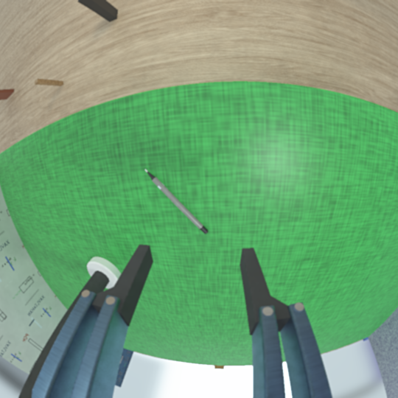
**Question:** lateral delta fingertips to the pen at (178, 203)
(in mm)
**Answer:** left by 38

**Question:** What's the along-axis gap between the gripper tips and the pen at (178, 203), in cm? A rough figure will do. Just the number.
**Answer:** 14

